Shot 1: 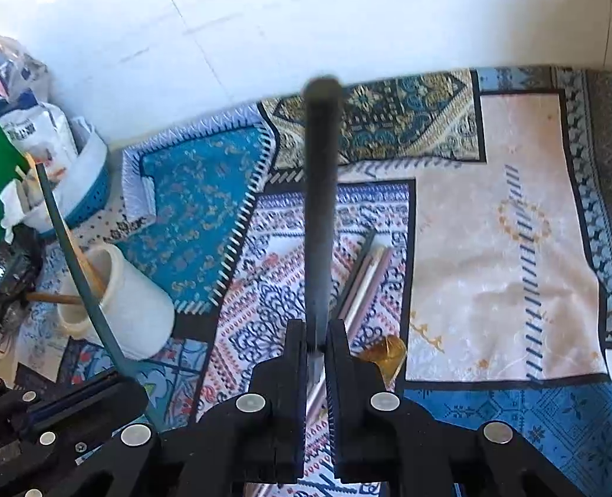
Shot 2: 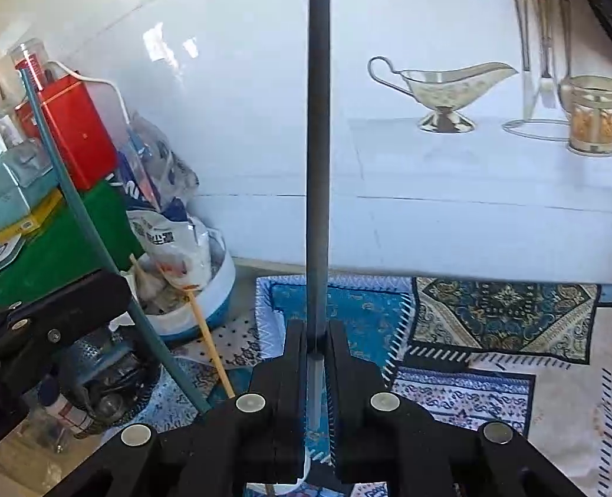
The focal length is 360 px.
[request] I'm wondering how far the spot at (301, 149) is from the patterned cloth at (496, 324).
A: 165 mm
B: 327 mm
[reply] B
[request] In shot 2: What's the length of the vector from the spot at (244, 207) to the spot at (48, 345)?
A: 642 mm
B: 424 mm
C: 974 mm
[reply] B
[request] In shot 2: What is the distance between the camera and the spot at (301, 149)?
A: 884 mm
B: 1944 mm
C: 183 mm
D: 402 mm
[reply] D
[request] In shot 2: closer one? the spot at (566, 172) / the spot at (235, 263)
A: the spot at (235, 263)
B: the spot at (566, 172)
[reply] B
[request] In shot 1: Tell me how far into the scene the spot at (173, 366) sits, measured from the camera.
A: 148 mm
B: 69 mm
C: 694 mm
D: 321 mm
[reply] D
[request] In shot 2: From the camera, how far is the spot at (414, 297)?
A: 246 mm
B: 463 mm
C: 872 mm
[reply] B
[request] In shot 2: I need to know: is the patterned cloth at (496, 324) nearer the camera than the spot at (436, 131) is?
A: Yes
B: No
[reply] B
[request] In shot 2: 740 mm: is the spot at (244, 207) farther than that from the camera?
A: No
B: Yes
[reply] A
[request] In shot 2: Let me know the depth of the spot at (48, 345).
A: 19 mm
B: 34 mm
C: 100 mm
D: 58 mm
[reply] C
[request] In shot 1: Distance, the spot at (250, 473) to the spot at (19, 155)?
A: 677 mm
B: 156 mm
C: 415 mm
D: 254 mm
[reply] A
